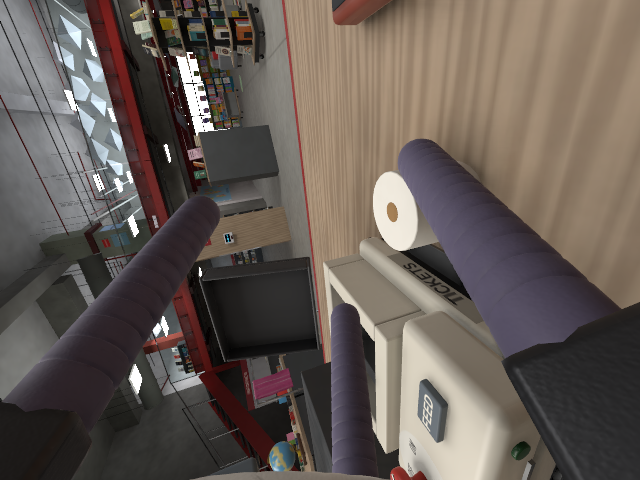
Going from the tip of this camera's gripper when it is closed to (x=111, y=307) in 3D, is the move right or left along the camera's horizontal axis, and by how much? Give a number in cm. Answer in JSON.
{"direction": "left", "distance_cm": 5.3}

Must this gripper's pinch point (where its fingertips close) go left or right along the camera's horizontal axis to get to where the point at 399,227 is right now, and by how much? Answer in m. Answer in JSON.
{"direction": "right", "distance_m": 0.058}

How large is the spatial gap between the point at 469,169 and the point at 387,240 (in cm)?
7.7

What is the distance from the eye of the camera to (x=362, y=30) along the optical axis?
0.974 feet

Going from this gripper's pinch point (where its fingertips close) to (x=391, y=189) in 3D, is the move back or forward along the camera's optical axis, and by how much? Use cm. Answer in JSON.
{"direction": "forward", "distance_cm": 6.4}

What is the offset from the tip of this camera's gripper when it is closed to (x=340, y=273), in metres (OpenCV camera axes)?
(0.021, 0.039, 0.152)

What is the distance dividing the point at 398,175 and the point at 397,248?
55 millimetres

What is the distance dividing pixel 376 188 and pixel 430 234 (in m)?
0.058

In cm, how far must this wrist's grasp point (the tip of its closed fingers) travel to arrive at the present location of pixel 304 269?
21.1

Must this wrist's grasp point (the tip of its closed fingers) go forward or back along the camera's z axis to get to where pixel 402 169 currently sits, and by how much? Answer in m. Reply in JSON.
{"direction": "back", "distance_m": 0.037}

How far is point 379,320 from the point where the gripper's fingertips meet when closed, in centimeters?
11.6

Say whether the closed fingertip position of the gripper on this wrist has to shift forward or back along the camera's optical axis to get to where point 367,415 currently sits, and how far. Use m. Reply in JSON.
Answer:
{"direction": "back", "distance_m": 0.026}

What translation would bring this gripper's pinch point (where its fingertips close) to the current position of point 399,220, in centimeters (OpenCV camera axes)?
(5.7, -1.0, 6.2)

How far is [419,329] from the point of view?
0.187 meters

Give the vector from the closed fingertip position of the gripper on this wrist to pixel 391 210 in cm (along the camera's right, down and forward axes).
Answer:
(5.3, -1.8, 6.9)

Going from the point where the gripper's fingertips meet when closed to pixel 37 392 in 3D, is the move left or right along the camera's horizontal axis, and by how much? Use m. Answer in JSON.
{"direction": "left", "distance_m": 0.054}

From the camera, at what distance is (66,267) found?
7.808 m

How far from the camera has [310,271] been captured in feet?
1.067

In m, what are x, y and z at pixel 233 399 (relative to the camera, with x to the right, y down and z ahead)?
(-2.560, 4.721, 8.351)

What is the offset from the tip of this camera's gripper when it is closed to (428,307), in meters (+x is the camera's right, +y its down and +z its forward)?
(0.085, 0.057, 0.081)
